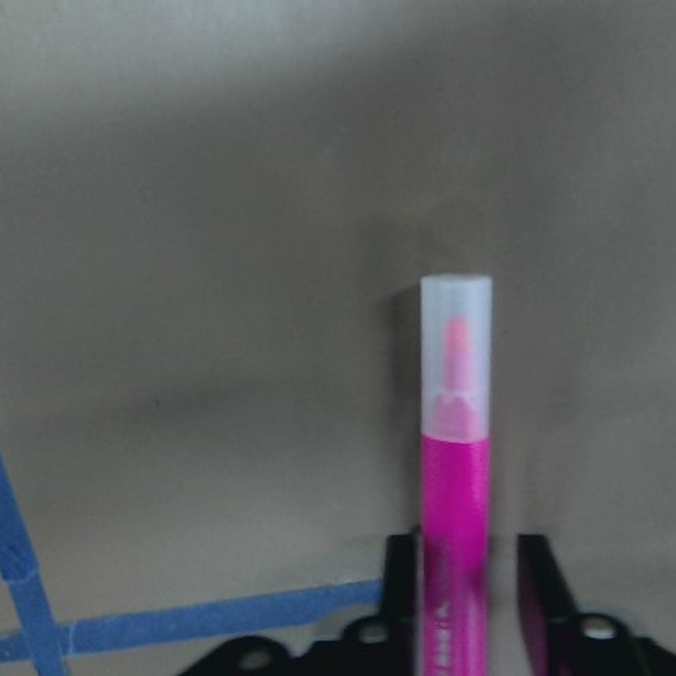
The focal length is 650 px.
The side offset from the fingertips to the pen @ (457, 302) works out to 0.3 cm to the left.
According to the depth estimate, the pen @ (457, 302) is 13.7 cm from the camera.
